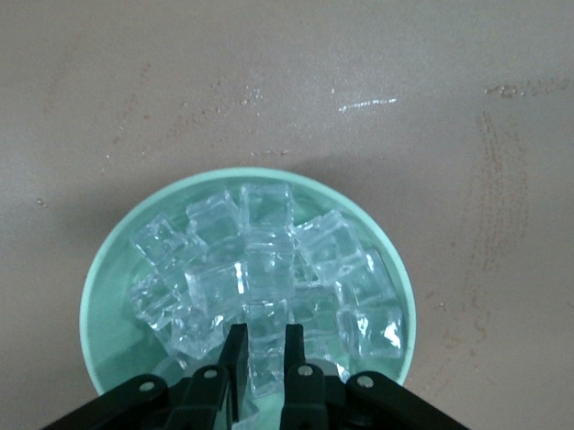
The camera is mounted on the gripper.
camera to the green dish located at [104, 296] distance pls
That's 14.6 cm.

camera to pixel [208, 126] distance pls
That's 18.0 cm.

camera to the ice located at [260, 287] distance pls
That's 15.7 cm.

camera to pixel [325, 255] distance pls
That's 15.6 cm.

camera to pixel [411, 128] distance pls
That's 18.2 cm.

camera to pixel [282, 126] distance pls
That's 18.0 cm.

